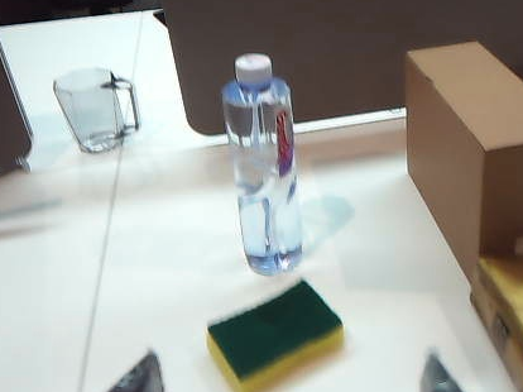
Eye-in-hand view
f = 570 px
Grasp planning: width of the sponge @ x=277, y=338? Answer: ~6.7 cm
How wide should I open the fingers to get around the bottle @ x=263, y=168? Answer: ~5.8 cm
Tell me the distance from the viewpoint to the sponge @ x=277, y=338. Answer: ~50.2 cm
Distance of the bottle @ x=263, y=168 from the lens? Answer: ~54.5 cm
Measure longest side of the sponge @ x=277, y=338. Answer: ~10.9 cm
